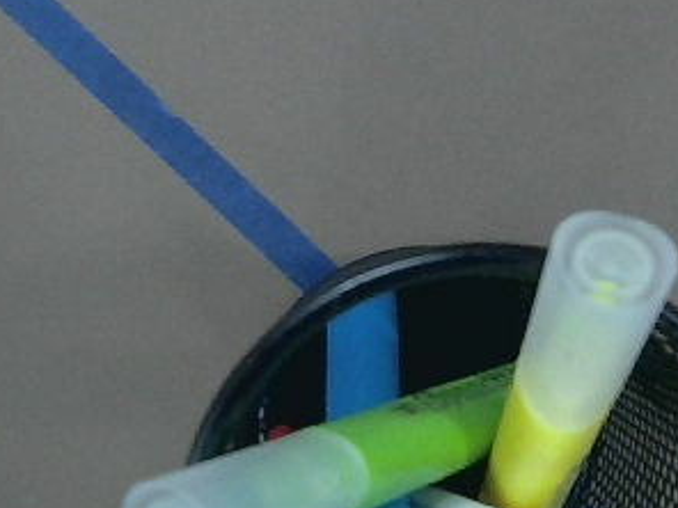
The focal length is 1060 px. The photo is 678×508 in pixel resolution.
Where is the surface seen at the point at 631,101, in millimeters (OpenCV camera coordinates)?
(68, -35, 247)

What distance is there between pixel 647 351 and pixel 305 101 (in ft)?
0.338

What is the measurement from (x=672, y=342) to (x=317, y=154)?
4.28 inches

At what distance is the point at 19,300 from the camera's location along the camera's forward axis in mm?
246

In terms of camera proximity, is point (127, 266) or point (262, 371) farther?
point (127, 266)

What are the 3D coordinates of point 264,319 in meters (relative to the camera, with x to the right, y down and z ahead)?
(-0.017, 0.015, 0.247)

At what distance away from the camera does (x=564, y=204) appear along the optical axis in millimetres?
248

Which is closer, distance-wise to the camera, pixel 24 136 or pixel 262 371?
pixel 262 371

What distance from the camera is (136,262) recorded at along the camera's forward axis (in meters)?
0.246

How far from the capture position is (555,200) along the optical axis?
248 mm

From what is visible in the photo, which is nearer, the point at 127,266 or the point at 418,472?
the point at 418,472

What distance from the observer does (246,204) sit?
246mm

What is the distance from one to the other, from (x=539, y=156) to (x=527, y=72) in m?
0.020

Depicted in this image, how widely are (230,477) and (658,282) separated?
6.3 cm

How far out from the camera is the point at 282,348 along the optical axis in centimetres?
15.6

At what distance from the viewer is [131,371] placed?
0.811 feet

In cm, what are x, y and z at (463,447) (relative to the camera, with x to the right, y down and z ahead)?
(2.2, 3.4, 18.5)

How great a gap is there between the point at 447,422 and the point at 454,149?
0.083 meters

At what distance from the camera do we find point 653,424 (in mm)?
201

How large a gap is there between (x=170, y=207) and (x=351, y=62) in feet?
0.176

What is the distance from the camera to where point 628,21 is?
246 millimetres
